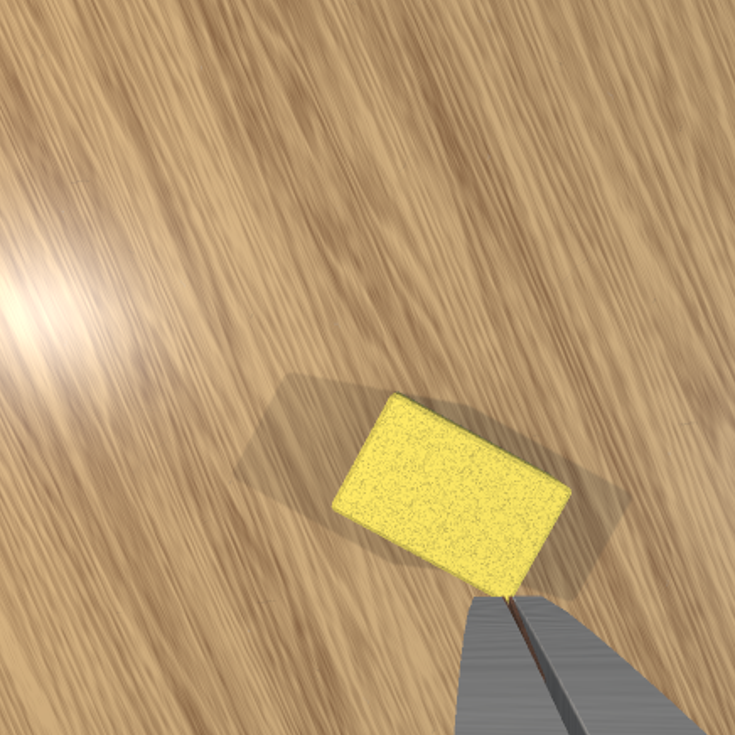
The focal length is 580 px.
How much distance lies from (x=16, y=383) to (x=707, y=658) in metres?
0.374

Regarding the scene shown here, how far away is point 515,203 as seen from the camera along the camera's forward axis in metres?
0.288

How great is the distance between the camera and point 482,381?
0.288 meters

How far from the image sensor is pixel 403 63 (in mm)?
294

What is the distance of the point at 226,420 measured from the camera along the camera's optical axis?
29.7 centimetres

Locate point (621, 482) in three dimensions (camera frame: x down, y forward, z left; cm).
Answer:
(5.8, 28.1, -12.7)

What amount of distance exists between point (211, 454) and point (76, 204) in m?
0.140

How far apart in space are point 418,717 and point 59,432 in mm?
232

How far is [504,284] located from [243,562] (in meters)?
0.191

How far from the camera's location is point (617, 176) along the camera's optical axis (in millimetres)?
284

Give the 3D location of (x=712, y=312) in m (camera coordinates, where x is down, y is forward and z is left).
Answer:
(-0.027, 0.279, -0.170)

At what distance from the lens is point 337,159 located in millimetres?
295

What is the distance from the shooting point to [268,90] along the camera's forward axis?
0.298 metres

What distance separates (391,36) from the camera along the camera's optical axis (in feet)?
0.965

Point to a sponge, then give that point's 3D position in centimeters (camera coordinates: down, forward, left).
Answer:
[450,498], at (5.7, 25.1, -3.7)
